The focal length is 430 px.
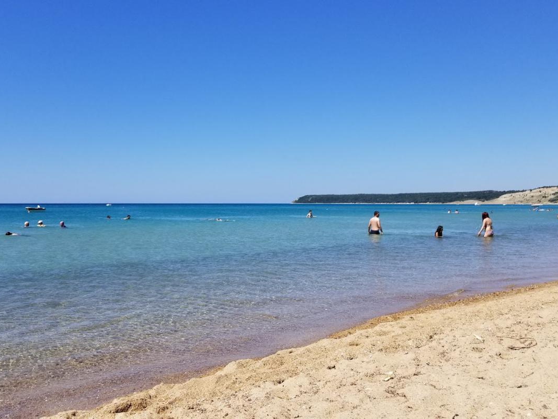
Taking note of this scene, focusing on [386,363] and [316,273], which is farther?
[316,273]

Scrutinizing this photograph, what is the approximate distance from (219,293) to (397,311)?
4586 mm

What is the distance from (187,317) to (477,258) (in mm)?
14278

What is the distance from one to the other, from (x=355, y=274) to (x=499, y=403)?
10688mm

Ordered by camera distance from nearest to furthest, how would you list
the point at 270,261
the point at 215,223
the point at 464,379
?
the point at 464,379 → the point at 270,261 → the point at 215,223

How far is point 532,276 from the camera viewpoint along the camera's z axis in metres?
14.5

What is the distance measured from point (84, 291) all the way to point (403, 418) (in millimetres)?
10045

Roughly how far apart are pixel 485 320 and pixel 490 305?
208cm

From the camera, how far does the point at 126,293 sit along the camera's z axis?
1133cm

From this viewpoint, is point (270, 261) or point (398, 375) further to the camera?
point (270, 261)

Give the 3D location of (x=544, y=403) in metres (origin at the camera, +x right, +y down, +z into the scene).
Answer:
(2.34, 1.71, 3.92)

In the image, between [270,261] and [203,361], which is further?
[270,261]

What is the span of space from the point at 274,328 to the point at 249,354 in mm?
1481

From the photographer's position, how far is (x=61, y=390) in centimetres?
561

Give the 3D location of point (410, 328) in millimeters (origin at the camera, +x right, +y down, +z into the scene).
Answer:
(2179, 1984, 7288)

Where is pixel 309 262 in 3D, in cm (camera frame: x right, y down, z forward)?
(125, 216, 1771)

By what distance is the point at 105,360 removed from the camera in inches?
261

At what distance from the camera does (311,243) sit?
86.1 feet

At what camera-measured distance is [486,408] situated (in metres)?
3.90

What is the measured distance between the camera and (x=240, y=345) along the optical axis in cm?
742

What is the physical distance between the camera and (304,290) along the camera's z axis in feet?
39.1

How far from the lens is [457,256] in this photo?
19.6 meters

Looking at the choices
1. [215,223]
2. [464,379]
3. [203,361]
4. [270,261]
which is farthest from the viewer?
[215,223]
